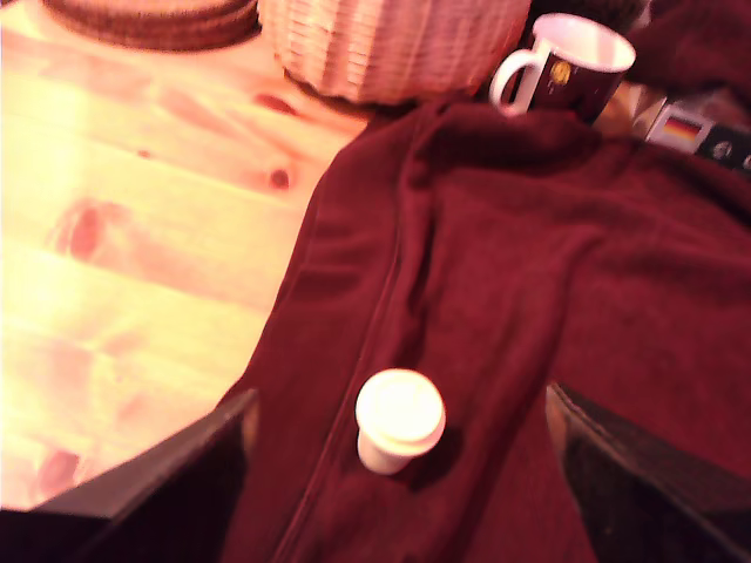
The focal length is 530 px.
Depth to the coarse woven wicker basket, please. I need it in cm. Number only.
38.6
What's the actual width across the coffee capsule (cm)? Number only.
3.6
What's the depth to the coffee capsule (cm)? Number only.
21.3
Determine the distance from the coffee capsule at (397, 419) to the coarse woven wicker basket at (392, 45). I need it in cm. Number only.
28.7
